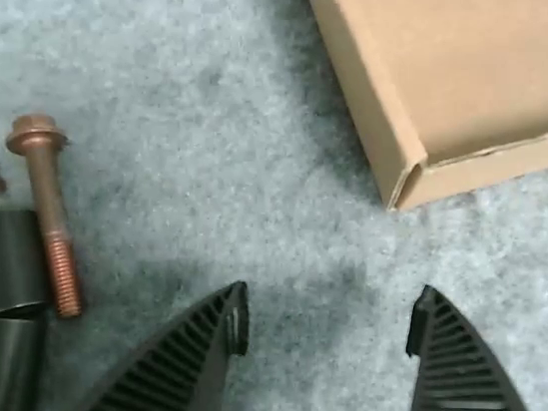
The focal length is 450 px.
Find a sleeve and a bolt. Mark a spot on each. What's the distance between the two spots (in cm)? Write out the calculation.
Sleeve: at (15, 262), depth ~ 14.0 cm
Bolt: at (44, 212), depth ~ 14.9 cm
Difference in the image plane ~ 1.6 cm
Depth difference = 14.9 - 14.0 = 0.9 cm
Distance = sqrt(difference in the image plane**2 + depth difference**2) = sqrt(1.6**2 + 0.9**2) = 1.8 cm
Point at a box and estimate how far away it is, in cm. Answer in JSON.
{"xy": [469, 73], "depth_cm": 16.0}
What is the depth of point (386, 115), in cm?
11.5
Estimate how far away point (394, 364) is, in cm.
13.6
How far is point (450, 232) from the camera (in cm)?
14.6
